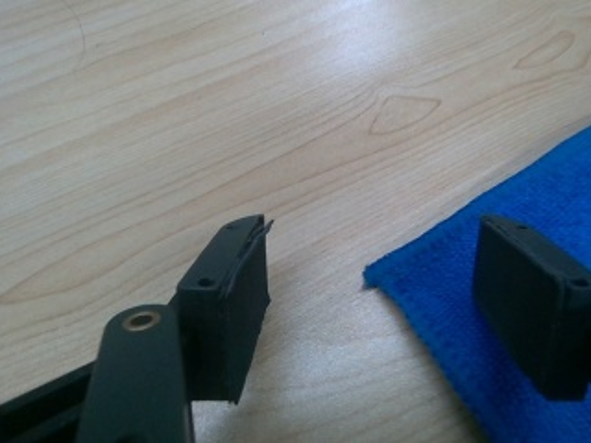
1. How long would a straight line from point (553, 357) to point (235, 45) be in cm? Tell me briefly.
About 15.6 cm, straight-line.
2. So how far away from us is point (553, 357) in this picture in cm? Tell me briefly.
About 6.5 cm.
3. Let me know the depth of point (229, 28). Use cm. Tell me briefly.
About 17.2 cm from the camera.
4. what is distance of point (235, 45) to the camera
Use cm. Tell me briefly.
Looks like 16.7 cm.
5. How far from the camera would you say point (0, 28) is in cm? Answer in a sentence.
It's about 18.0 cm away.
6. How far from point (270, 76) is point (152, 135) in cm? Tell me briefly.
Estimated: 5.0 cm.
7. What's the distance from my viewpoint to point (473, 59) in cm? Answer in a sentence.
It's about 15.6 cm away.
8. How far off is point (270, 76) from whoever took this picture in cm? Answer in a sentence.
That's 15.7 cm.
